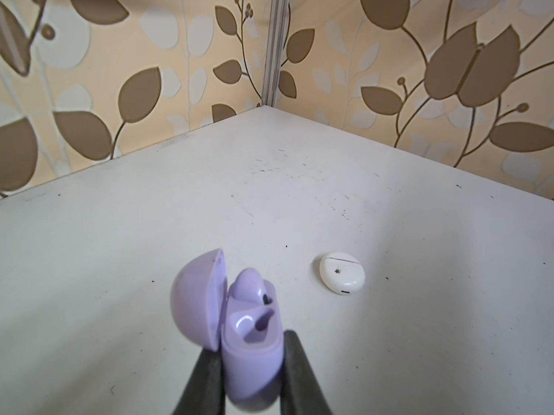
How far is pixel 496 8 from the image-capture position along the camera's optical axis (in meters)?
0.51

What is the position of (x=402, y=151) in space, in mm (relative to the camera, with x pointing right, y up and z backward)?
(294, 124, -616)

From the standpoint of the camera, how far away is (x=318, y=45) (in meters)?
0.69

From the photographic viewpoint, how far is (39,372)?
17.6 cm

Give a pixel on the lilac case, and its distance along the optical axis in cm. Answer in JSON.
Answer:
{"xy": [249, 385], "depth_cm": 7.4}

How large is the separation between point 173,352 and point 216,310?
0.16 meters

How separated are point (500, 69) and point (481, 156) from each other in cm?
17.0

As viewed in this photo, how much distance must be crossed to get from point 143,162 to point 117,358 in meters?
0.32

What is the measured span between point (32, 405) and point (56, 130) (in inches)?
14.09

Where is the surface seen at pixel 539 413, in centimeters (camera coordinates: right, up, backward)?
(21.5, -15.9, -22.7)

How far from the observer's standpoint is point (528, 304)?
1.037 feet

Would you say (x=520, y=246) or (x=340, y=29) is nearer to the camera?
(x=520, y=246)

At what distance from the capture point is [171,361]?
7.87 inches

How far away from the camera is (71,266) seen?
24.7 centimetres

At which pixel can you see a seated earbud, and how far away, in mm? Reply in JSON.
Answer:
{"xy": [247, 286], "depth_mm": 99}

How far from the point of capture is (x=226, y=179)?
1.379ft

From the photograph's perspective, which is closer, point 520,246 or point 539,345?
point 539,345

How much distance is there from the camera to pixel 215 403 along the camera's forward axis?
0.06 metres
